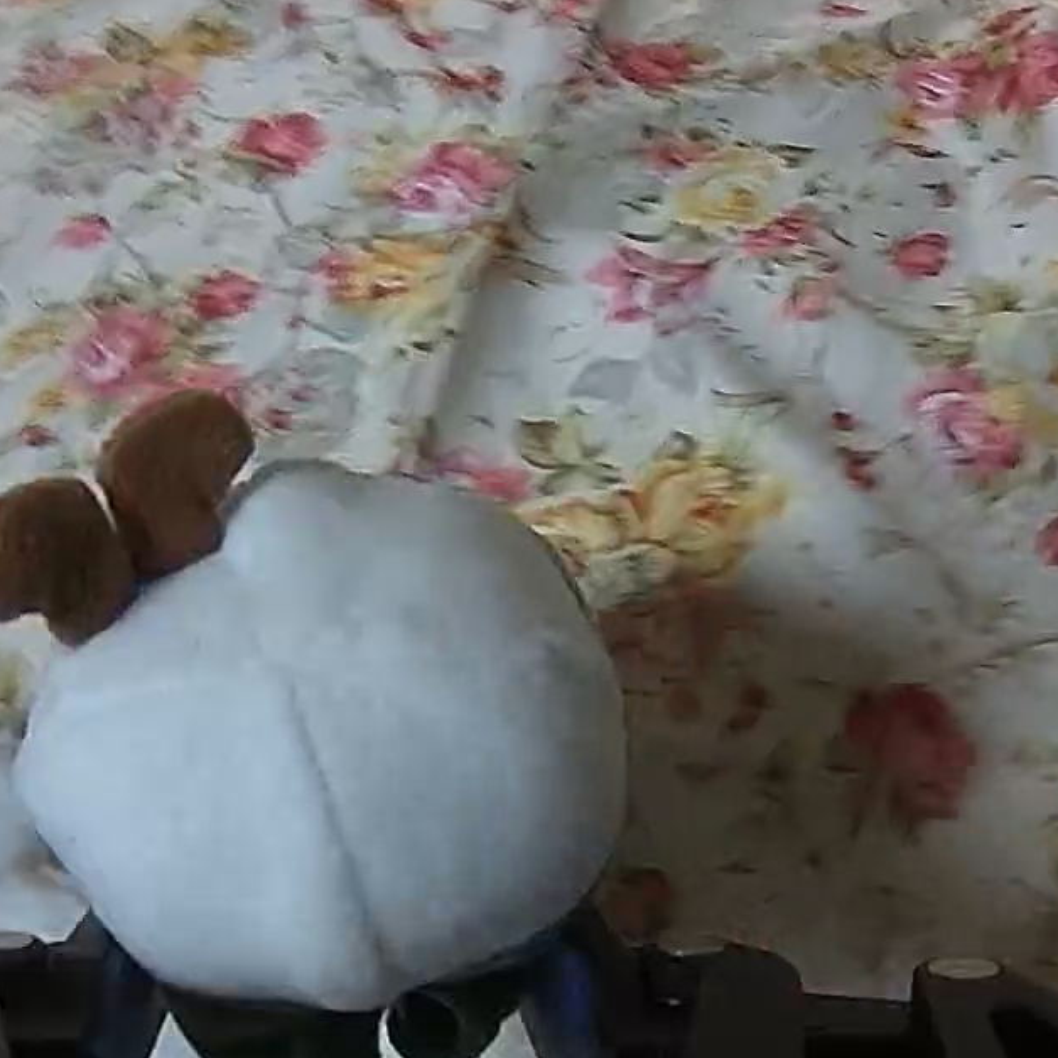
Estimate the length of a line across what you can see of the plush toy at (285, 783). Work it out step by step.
True span ≈ 4.8 cm
Edge pixels: (103, 920), (563, 575)
Apparent span = √((563 − 103)² + (920 − 575)²) = 575 px
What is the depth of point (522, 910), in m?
0.100
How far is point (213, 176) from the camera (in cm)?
29.9
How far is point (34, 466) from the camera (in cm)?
26.7
